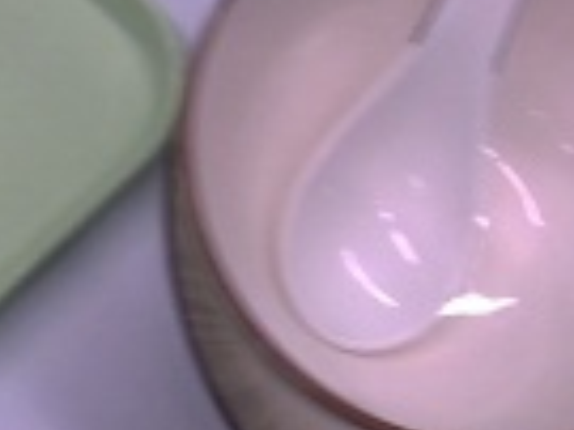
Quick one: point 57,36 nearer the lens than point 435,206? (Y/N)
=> N
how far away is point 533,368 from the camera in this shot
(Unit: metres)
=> 0.214 m
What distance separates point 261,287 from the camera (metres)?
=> 0.204 m
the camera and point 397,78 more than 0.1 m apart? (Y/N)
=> Y
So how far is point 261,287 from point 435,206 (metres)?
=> 0.044 m
